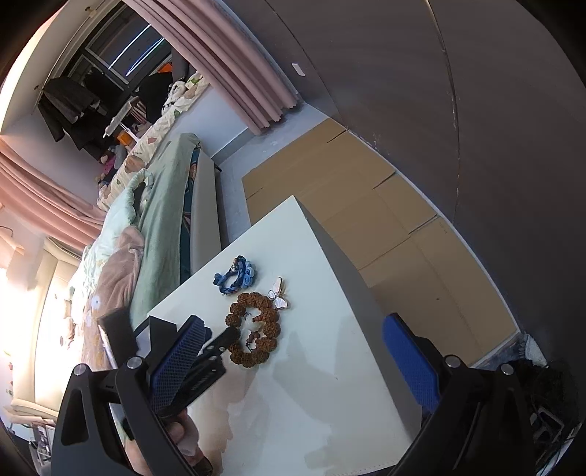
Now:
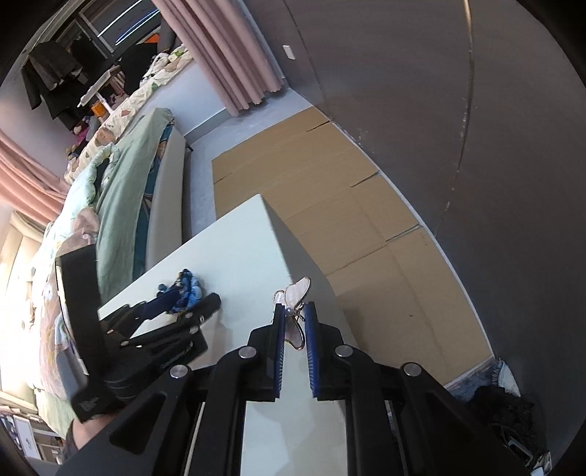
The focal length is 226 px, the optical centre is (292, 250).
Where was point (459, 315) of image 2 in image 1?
[483, 295]
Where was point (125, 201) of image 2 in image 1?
[166, 218]
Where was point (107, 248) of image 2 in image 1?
[154, 259]
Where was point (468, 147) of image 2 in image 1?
[463, 135]
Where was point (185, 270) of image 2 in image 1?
[239, 256]
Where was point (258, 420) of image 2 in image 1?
[303, 365]
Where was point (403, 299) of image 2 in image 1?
[429, 285]
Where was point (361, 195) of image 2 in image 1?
[383, 195]
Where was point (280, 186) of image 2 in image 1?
[309, 195]
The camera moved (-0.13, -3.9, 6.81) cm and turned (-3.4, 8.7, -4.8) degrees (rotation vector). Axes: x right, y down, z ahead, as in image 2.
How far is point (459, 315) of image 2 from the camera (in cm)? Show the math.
Same point in image 1: (483, 295)
Lens distortion: too large to triangulate
Depth ~ 46.6 cm
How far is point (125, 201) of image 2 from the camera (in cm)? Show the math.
Same point in image 1: (166, 218)
Lens distortion: too large to triangulate
Depth ~ 58.6 cm
